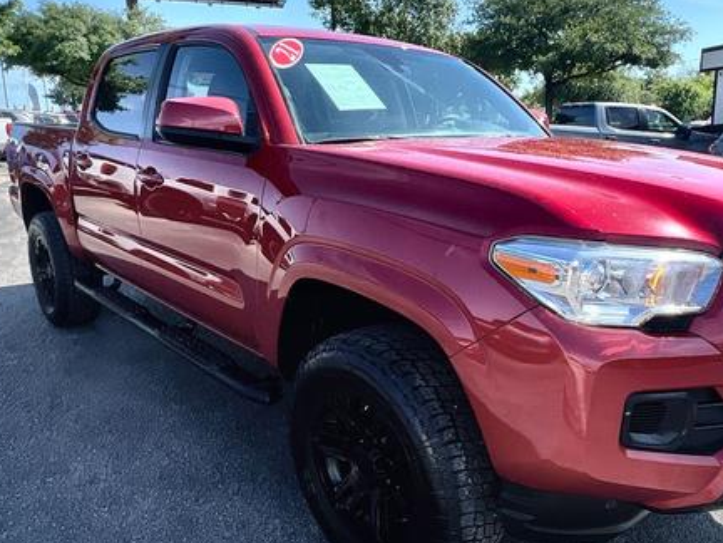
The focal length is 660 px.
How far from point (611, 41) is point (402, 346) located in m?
24.1

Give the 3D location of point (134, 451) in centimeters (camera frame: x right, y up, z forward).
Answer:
(-102, -82, 307)

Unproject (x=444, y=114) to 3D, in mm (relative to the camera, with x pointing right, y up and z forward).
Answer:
(387, 717, 3014)

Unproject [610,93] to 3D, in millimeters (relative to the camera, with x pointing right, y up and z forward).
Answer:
(11732, 8377, 30426)

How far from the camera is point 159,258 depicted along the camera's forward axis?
3.28 m

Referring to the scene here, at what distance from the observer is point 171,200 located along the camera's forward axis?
305 cm

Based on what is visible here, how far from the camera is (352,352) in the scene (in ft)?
6.48

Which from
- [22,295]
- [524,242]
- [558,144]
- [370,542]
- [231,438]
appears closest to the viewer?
[524,242]

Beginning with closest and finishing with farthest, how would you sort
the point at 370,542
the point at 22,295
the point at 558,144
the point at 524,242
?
the point at 524,242 < the point at 370,542 < the point at 558,144 < the point at 22,295

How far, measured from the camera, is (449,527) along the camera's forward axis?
179cm

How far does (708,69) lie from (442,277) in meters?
21.9

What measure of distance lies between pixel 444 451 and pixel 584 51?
24.1 metres

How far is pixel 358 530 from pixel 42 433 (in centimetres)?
188

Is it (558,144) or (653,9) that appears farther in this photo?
(653,9)

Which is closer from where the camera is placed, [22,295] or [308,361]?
[308,361]

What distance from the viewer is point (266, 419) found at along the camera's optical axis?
11.0 ft

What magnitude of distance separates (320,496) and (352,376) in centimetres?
57

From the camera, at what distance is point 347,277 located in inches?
79.3

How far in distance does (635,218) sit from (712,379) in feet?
1.41

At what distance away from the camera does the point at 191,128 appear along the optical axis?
2.48 metres

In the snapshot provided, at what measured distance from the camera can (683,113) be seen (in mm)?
35734

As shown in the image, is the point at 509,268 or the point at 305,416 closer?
the point at 509,268

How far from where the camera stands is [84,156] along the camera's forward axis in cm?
404
